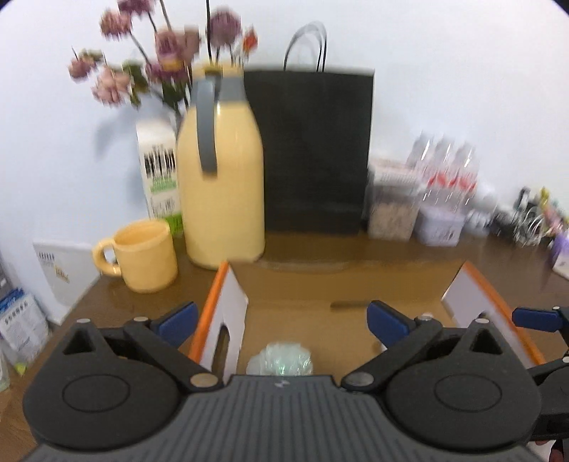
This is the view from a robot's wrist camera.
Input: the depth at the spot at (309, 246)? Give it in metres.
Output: That's 0.503 metres.
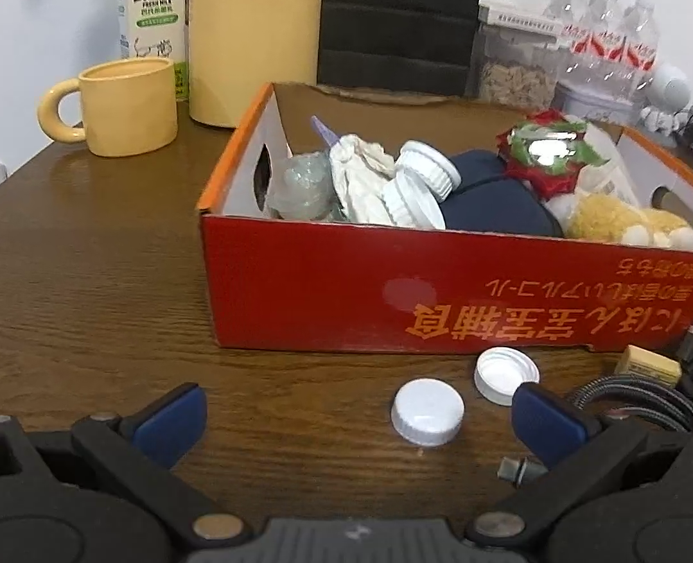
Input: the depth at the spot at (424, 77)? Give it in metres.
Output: That's 0.564 metres.
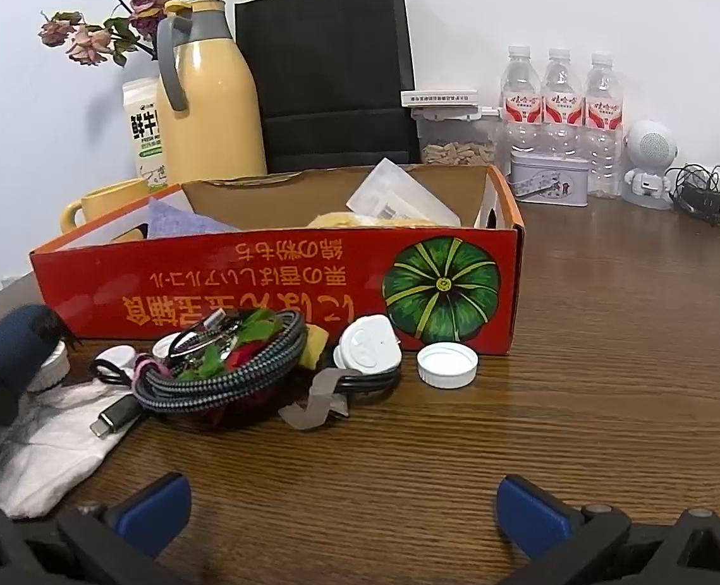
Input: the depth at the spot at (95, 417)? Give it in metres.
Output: That's 0.208 metres.
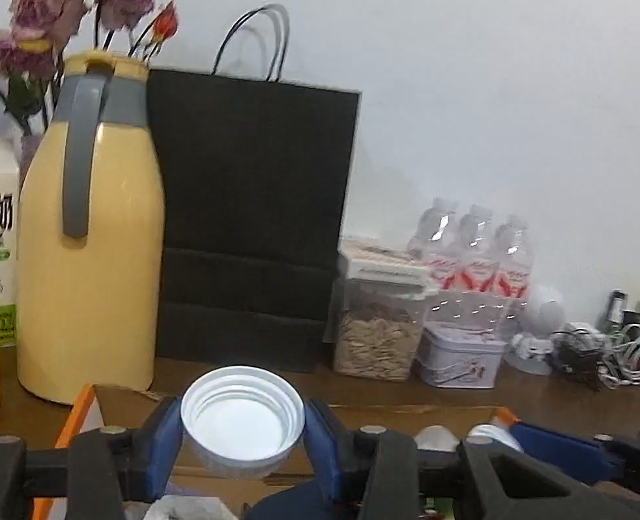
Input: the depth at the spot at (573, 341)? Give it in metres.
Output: That's 0.719 metres.
